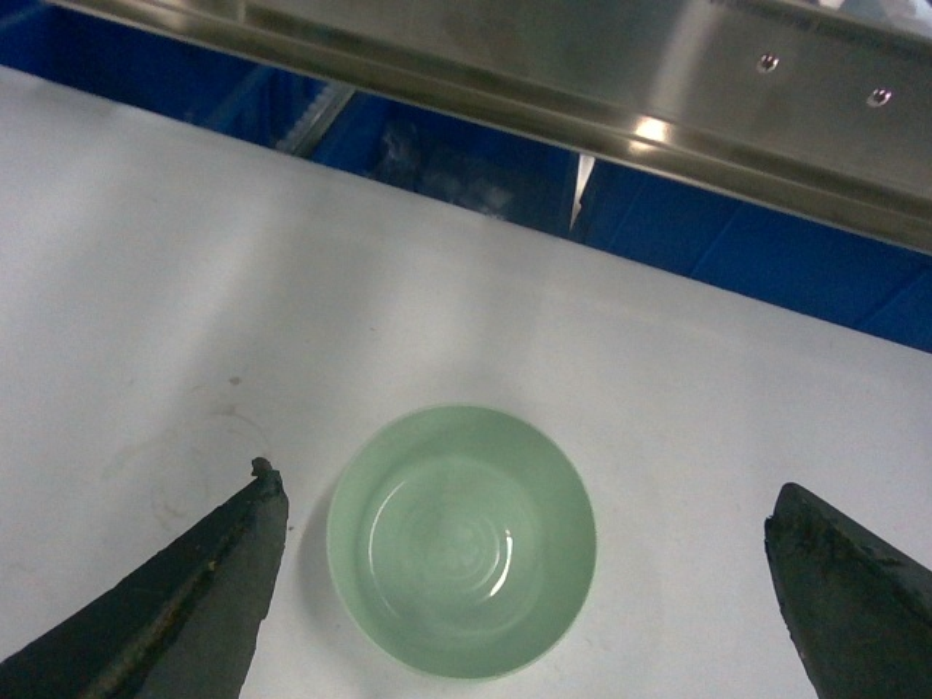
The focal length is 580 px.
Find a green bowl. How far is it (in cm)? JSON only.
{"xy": [462, 540], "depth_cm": 29.4}
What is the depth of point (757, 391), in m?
0.372
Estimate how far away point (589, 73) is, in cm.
30.0
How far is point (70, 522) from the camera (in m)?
0.267
